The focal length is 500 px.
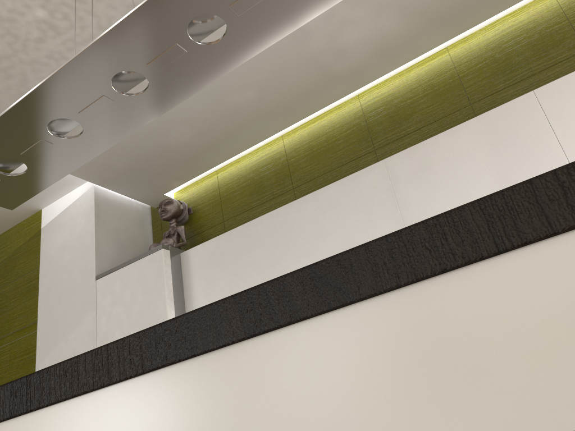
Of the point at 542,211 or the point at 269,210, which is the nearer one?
the point at 542,211

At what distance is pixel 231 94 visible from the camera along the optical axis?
2.56m

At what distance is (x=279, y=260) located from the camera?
237 centimetres

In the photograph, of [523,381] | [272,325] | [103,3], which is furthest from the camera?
[103,3]

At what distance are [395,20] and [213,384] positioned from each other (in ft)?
7.06

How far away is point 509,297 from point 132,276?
2522mm

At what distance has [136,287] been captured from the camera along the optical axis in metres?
2.66

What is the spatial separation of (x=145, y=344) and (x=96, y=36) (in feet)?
6.04

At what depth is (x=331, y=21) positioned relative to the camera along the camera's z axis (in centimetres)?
225

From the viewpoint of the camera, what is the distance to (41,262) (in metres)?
3.21

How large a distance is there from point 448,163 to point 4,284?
9.76 ft

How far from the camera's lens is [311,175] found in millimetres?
2828

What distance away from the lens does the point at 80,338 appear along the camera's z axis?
2790 millimetres

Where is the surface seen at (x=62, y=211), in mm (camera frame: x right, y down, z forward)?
(-1466, -24, 3246)

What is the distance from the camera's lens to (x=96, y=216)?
10.0ft

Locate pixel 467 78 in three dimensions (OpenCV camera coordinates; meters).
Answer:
(0.90, -0.68, 2.48)

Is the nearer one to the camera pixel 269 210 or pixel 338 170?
pixel 338 170

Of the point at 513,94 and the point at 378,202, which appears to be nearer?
the point at 378,202

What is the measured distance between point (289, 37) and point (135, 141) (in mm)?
1062

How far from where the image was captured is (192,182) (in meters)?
3.34

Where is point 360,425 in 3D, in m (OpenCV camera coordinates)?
(0.07, 0.19, 0.45)

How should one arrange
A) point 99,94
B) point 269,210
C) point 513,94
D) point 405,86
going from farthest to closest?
point 269,210
point 405,86
point 513,94
point 99,94

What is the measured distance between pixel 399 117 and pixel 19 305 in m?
2.62
